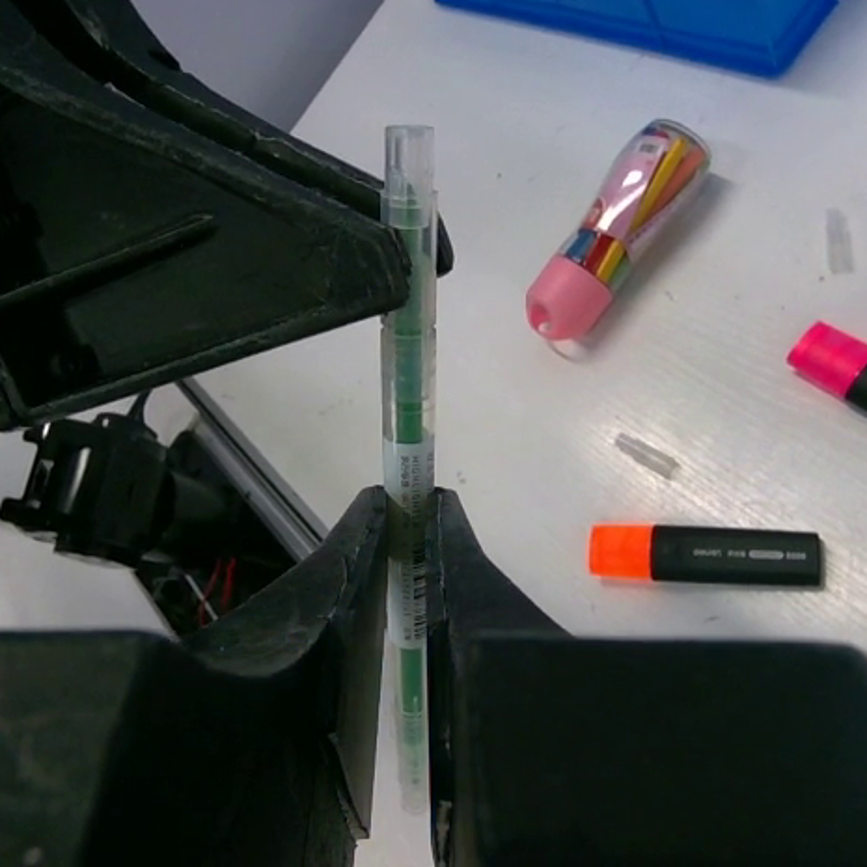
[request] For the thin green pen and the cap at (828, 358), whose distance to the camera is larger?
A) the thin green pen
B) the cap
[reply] B
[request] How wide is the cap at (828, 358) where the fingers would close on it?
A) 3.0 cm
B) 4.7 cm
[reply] A
